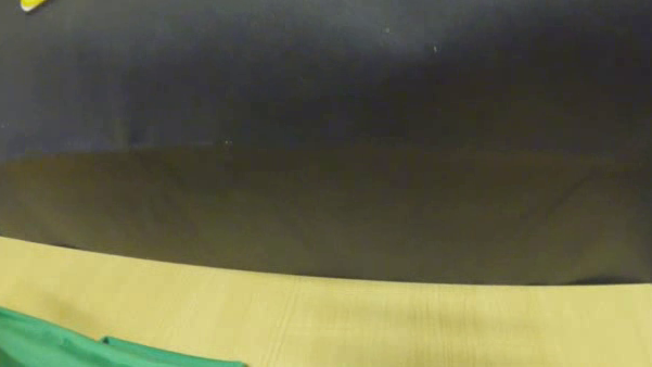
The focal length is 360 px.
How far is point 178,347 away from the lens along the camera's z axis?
0.259 metres

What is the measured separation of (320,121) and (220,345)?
226 millimetres

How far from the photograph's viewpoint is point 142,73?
193 millimetres

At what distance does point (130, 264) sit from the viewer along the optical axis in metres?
0.357

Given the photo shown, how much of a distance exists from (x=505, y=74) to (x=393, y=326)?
24.0 centimetres

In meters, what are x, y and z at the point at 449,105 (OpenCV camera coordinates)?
(0.067, -0.051, 0.181)

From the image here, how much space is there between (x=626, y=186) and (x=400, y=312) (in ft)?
0.757

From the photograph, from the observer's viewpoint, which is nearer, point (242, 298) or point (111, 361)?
point (111, 361)

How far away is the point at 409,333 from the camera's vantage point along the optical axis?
26.3 cm

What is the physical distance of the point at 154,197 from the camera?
269 millimetres

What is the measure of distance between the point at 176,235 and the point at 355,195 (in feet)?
0.594

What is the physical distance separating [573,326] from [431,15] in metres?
0.321

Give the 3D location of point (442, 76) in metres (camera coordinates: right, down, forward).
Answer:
(0.059, -0.067, 0.170)

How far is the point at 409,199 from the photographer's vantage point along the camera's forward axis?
9.26 inches

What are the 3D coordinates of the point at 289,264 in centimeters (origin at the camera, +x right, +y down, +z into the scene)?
(-3.6, 8.5, 31.8)

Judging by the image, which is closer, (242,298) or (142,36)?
(142,36)

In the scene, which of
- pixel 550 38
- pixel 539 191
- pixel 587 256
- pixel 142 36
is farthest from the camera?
pixel 587 256

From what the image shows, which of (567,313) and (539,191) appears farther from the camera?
(567,313)

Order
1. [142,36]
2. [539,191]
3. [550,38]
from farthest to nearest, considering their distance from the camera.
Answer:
[539,191], [142,36], [550,38]

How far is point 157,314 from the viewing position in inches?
11.59

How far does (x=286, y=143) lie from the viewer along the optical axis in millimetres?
216

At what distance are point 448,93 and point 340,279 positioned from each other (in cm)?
22.8

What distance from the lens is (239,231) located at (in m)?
0.289
